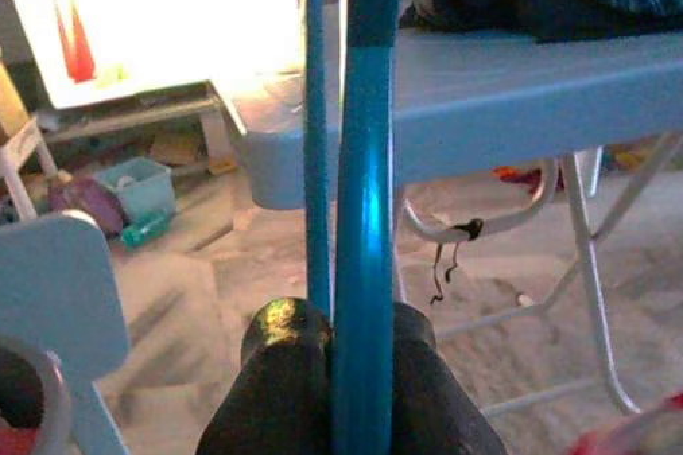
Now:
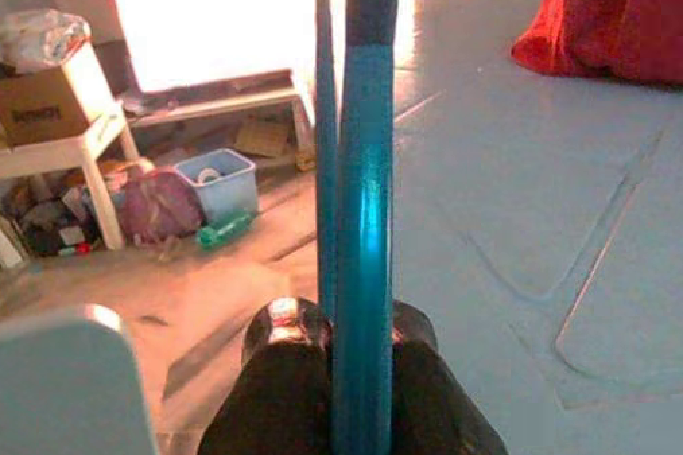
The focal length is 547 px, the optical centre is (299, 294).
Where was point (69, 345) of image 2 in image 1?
[61, 235]
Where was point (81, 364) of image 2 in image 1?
[70, 248]
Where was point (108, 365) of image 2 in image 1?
[88, 250]
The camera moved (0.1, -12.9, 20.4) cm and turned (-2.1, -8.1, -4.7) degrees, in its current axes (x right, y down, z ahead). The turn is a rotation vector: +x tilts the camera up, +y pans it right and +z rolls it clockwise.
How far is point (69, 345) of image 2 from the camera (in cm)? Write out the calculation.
Same point in image 1: (61, 235)
Lens distortion: small
With the camera's turn undone = (61, 235) rotated by (2.1, 8.1, 4.7) degrees = (153, 203)
Shift in y = 203 − 345 = -142 px
Pixels from centre = 203 − 294 = -91 px
Depth = (focal length × move down − pixels from centre × move ahead) ÷ shift = (547 × (-12.9) − (-91) × 20.4) ÷ (-142) = (-7056.3 − (-1856.4)) ÷ (-142) = -5199.9 ÷ (-142) = 36.6 cm
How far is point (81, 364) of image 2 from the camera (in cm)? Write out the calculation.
Same point in image 1: (70, 248)
Lens distortion: small
With the camera's turn undone = (70, 248) rotated by (2.1, 8.1, 4.7) degrees = (161, 216)
Shift in y = 216 − 364 = -148 px
Pixels from centre = 216 − 294 = -78 px
Depth = (focal length × move down − pixels from centre × move ahead) ÷ shift = (547 × (-12.9) − (-78) × 20.4) ÷ (-148) = (-7056.3 − (-1591.2)) ÷ (-148) = -5465.1 ÷ (-148) = 36.9 cm
